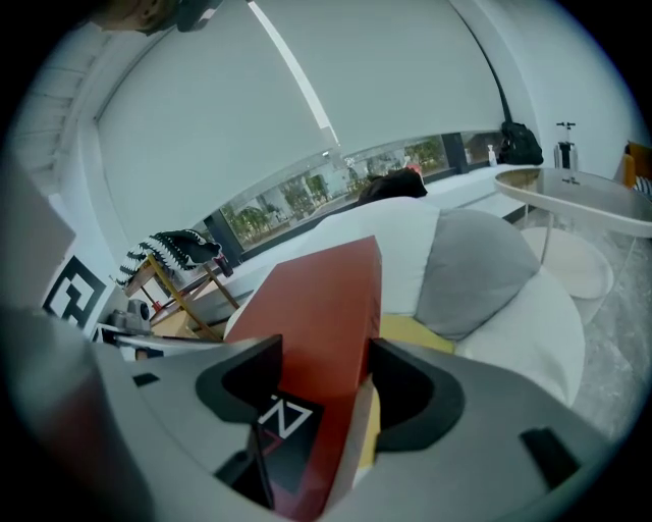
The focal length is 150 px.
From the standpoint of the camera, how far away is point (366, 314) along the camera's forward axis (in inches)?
3.86

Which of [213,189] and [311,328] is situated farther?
[213,189]

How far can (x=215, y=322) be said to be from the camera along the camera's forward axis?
87.7 cm

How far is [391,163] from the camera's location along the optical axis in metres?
0.871

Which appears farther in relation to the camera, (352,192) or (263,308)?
(352,192)

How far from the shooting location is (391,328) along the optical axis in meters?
0.379

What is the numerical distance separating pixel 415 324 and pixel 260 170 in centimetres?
91.7

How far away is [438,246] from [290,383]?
40.6 centimetres

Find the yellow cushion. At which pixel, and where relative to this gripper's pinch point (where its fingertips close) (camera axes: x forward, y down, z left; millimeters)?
[414, 329], offset (237, 121, -220)

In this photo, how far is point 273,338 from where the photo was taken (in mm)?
85

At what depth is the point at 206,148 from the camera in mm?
582

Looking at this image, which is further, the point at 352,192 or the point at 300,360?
the point at 352,192

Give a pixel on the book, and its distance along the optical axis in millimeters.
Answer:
(318,327), 103 millimeters

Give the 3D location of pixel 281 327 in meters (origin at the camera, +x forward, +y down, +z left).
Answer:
(0.113, 0.053, 0.038)

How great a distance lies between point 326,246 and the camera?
0.518 m

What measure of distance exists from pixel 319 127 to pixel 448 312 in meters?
0.893

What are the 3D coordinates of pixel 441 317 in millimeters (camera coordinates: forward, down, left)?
(297, 129, -256)

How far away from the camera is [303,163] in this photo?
2.366ft

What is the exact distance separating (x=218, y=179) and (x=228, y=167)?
90 millimetres
